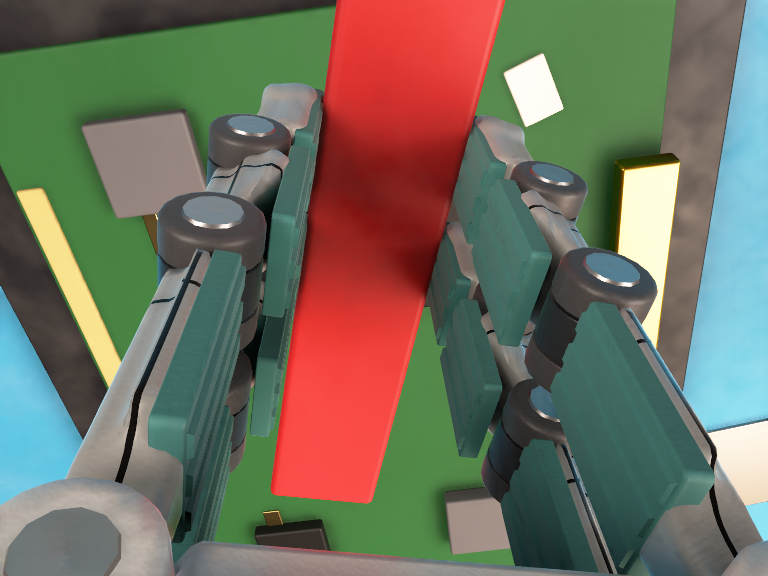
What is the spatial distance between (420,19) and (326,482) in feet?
0.457

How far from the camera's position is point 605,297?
9.6 centimetres

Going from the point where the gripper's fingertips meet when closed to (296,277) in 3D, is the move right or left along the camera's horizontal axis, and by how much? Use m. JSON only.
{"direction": "left", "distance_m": 0.018}

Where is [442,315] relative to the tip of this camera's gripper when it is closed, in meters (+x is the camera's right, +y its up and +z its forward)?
(0.014, -0.018, 0.005)

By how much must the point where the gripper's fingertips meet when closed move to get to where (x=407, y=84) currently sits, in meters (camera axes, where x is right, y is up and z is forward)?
(0.006, 0.031, -0.008)

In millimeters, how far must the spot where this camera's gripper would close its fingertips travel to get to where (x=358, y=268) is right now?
19

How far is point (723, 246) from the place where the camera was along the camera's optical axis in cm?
40.2

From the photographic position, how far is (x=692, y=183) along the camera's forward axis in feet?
1.174

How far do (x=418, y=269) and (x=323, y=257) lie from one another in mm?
24

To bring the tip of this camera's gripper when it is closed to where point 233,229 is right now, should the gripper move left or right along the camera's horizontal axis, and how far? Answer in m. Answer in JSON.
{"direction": "left", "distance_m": 0.020}

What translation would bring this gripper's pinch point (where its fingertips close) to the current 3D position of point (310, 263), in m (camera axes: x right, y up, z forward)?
(-0.017, -0.006, 0.016)

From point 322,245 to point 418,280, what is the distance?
0.026 m

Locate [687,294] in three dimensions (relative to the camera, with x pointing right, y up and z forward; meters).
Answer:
(0.180, -0.004, 0.398)

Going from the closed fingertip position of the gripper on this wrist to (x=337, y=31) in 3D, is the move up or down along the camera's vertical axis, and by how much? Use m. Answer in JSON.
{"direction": "up", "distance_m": 0.040}

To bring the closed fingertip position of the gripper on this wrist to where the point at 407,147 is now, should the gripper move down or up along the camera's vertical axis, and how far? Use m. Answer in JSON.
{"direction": "up", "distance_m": 0.019}

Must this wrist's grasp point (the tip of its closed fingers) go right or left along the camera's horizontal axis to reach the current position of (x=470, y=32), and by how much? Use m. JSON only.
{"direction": "right", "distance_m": 0.018}

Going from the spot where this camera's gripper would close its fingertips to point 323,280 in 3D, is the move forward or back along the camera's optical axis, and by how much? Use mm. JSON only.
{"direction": "forward", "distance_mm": 19}

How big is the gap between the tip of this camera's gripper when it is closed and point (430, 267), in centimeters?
2.3

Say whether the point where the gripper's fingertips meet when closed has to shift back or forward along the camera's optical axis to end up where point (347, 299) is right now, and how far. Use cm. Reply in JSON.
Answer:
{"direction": "forward", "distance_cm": 2.2}

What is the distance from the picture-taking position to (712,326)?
43.5 cm
